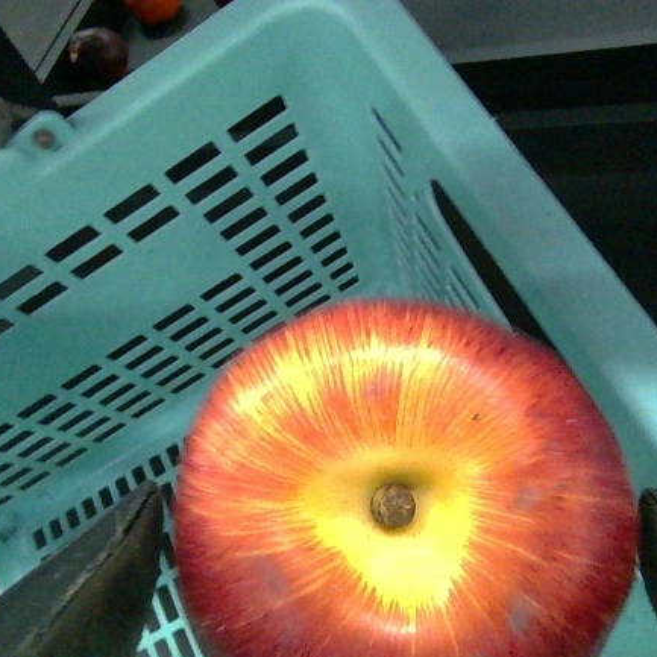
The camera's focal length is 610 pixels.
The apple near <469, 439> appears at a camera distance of 3 inches.
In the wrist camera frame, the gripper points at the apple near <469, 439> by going up.
